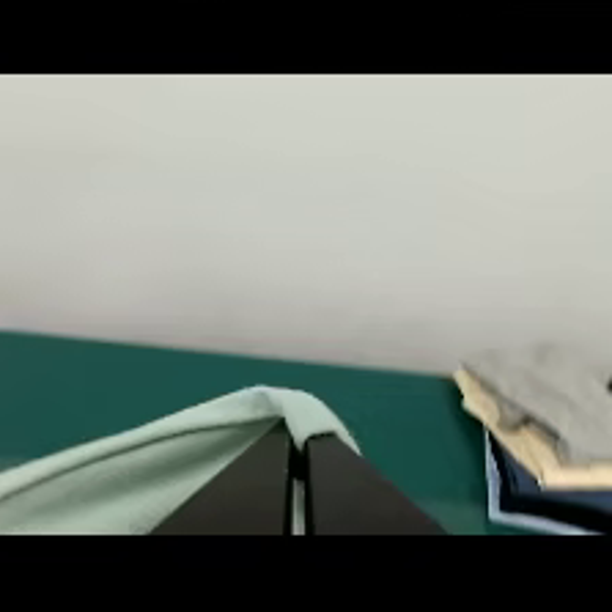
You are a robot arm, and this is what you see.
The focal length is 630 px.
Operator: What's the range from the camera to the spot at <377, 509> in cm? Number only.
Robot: 11.1
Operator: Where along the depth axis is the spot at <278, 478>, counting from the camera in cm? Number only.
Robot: 12.5
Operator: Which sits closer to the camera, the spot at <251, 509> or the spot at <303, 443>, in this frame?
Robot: spot at <251, 509>
